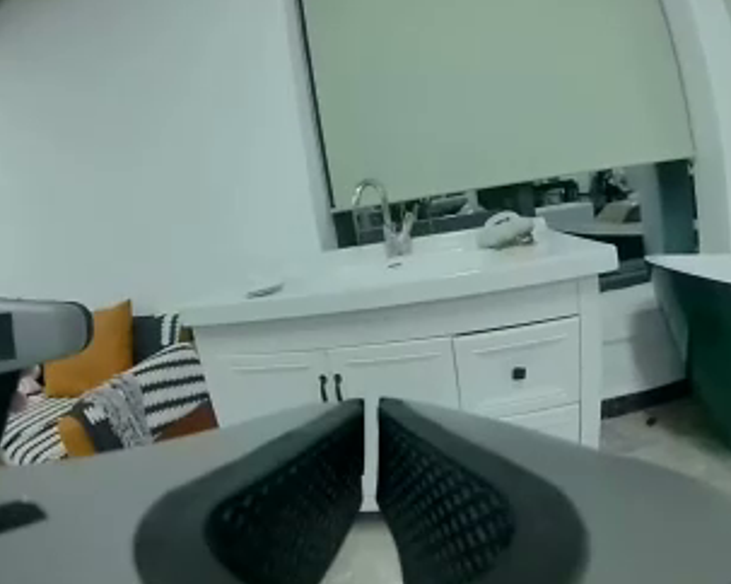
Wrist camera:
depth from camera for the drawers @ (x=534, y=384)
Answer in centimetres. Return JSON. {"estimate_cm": 82.9}
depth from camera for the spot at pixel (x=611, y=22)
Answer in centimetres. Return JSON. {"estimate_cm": 108.1}
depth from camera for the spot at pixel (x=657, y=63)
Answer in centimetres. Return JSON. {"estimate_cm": 109.3}
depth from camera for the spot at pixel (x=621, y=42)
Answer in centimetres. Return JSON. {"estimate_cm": 109.7}
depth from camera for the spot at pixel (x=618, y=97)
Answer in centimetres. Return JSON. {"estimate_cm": 116.6}
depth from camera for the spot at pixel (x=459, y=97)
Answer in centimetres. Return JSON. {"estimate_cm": 127.1}
